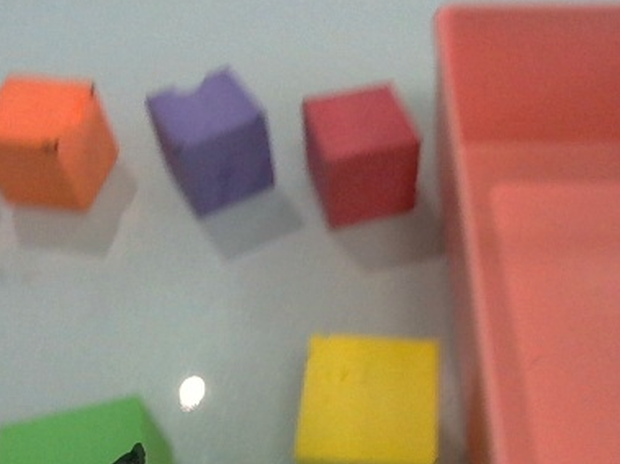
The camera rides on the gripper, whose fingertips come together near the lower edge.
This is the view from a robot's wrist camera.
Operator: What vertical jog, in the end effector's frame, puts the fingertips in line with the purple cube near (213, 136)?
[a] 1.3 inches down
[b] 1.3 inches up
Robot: a
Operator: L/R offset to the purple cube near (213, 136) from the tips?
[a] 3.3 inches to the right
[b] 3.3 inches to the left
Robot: b
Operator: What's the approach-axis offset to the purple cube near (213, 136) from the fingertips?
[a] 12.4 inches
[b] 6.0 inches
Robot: a
